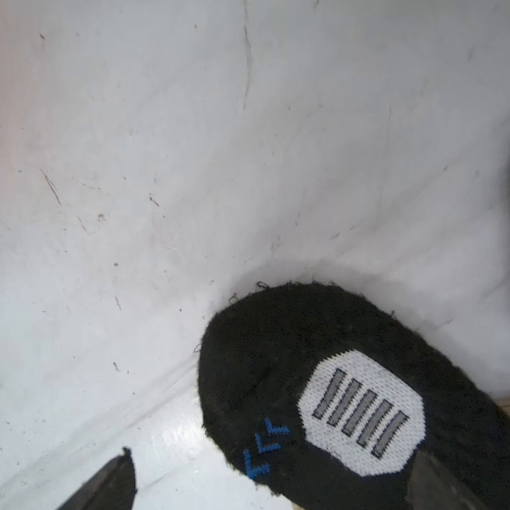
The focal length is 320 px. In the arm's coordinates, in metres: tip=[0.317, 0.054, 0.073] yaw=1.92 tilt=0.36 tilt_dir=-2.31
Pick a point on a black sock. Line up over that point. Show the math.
Black sock: at (350, 401)
Spot straight below the gripper: (292, 404)
Gap right in the image ~ 0.024 m
Gap up in the image ~ 0.001 m
Image right, in the arm's axes = (cos(yaw), sin(yaw)) = (cos(1.92), sin(1.92)) = (-0.342, 0.940)
Image up, in the arm's axes = (-sin(yaw), cos(yaw)) = (-0.940, -0.342)
Move = gap right * image right + gap up * image up = 0.024 * (-0.342, 0.940) + 0.001 * (-0.940, -0.342) = (-0.009, 0.022) m
Goal = tip + move = (0.317, 0.054) + (-0.009, 0.022) = (0.308, 0.076) m
Length of the move = sqrt((-0.009)**2 + 0.022**2) = 0.024 m
Lined up already (within 0.02 m)? 0.024 >= 0.02, so no
